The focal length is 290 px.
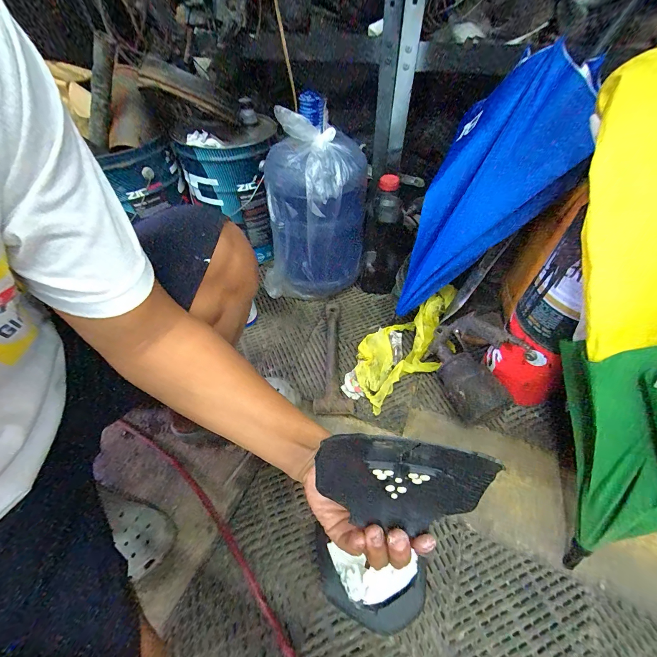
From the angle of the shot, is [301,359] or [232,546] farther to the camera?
[301,359]

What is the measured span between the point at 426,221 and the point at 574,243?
1.132ft

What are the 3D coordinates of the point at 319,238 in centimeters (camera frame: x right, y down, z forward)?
(-2.4, -23.0, 75.8)

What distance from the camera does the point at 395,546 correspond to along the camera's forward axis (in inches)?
9.31

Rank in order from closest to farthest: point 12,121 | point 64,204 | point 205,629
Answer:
point 12,121 → point 64,204 → point 205,629

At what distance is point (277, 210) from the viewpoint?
71.8 centimetres

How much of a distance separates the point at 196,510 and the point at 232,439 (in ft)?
1.211

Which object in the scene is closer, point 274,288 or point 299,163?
point 299,163

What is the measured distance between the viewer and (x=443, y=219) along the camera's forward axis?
70.5 centimetres

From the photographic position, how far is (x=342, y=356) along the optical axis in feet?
2.627

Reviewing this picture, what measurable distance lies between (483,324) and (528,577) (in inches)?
17.74

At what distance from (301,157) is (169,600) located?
0.883 m

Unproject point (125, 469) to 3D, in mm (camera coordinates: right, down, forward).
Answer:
(-443, 306, 641)

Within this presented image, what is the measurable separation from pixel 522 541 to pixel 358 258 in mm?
730

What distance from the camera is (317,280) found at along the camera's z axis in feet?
2.851

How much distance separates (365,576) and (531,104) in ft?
2.738

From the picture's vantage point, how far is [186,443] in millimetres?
663

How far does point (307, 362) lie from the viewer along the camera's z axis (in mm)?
791

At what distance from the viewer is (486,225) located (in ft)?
2.181

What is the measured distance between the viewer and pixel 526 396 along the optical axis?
648mm

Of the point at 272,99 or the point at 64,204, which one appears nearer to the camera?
the point at 64,204

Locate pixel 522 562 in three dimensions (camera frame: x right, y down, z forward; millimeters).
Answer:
(339, 408, 515)

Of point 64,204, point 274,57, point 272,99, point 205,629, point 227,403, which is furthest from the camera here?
point 272,99
